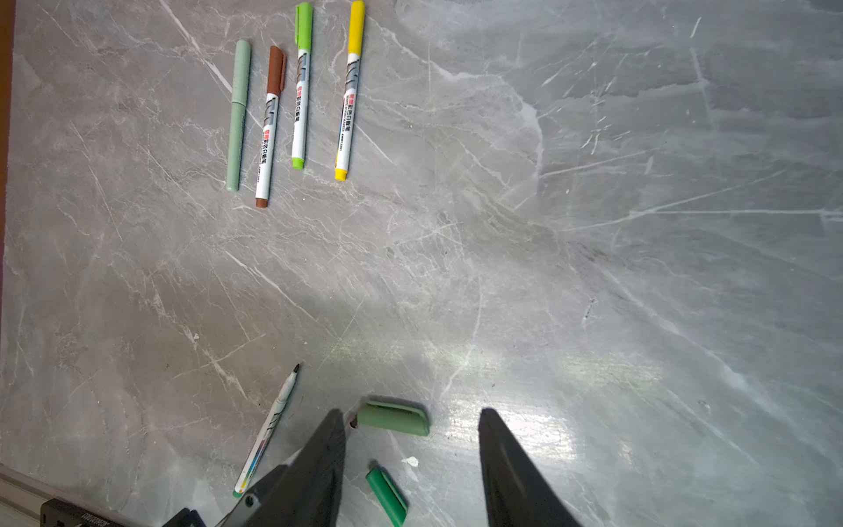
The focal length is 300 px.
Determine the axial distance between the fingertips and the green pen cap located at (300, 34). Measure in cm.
26.4
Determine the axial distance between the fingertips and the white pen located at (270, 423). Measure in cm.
11.3
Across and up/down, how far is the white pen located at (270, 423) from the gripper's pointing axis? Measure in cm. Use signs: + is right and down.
[-12.9, 15.7]
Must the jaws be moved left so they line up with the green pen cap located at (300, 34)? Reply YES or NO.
YES
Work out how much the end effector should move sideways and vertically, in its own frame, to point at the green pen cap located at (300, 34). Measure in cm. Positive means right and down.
[-10.6, -13.8]
